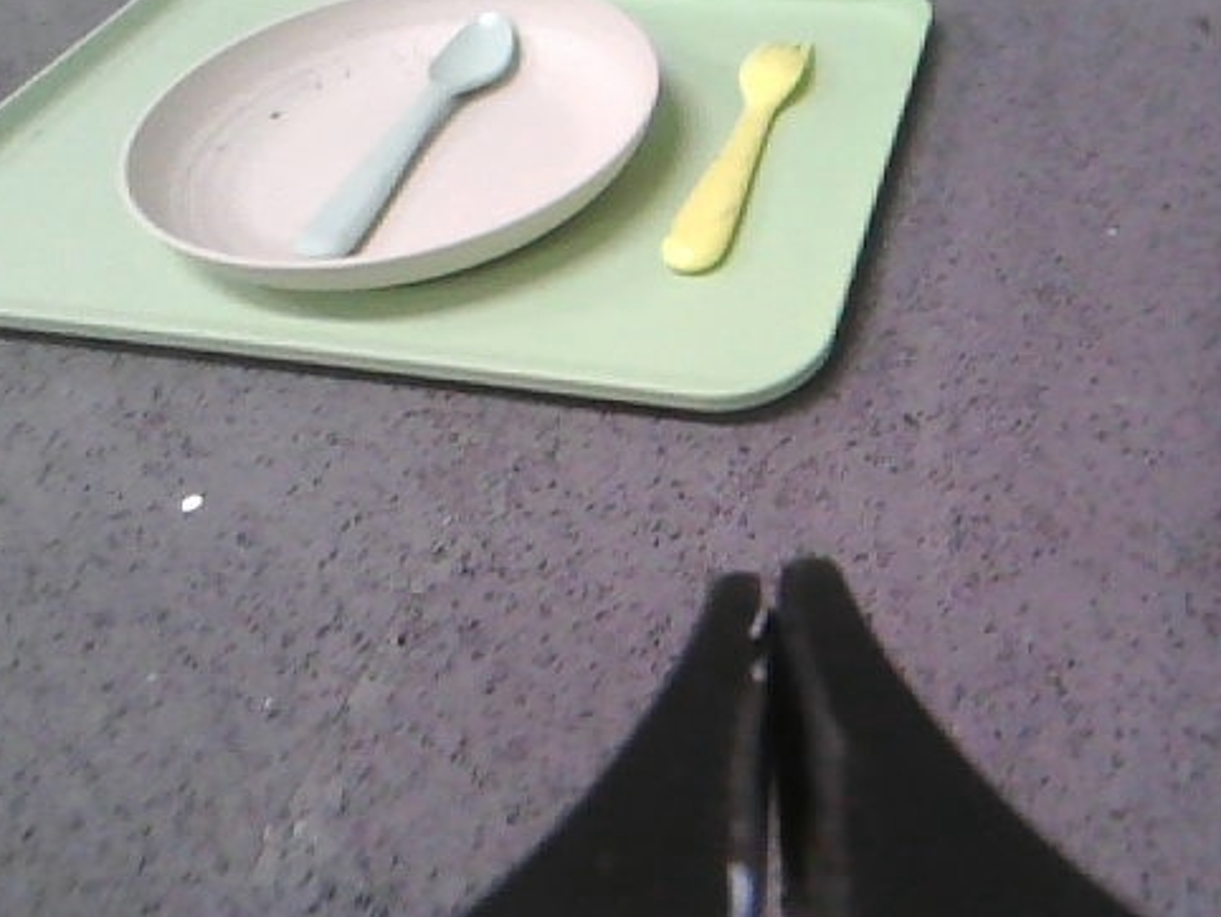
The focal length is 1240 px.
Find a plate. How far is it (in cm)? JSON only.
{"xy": [231, 160], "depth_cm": 49.1}
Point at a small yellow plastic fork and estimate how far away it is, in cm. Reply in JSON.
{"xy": [705, 224], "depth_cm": 44.0}
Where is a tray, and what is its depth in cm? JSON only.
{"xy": [581, 312], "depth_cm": 41.5}
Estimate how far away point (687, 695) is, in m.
0.089
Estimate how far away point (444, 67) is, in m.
0.526
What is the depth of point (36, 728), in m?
0.313
